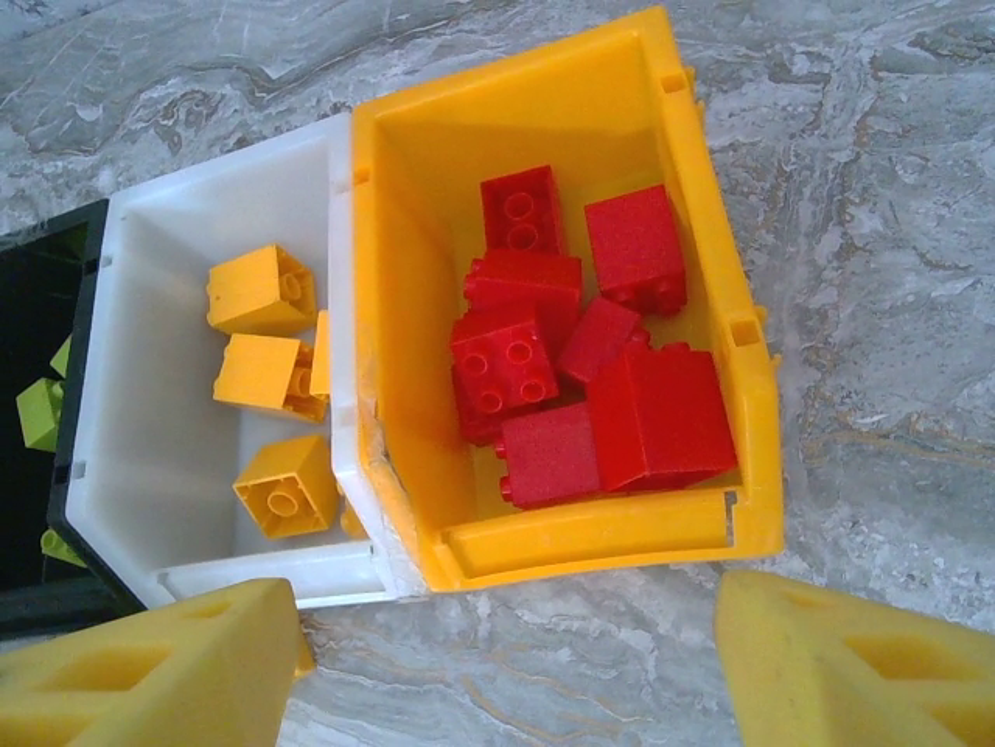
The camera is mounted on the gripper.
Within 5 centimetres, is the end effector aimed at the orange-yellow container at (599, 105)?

No.

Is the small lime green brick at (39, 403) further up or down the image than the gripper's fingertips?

Up.

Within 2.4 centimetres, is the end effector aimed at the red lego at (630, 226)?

No.

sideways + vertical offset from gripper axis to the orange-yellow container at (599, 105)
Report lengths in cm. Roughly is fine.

Right by 4 centimetres, up by 7 centimetres.

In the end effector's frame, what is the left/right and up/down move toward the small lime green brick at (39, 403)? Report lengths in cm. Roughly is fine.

Left by 23 centimetres, down by 7 centimetres.

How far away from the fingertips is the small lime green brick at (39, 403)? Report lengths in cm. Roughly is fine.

32 centimetres.

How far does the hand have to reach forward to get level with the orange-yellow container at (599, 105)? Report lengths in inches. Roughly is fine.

7 inches.

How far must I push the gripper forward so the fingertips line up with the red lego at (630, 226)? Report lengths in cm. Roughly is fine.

16 centimetres.

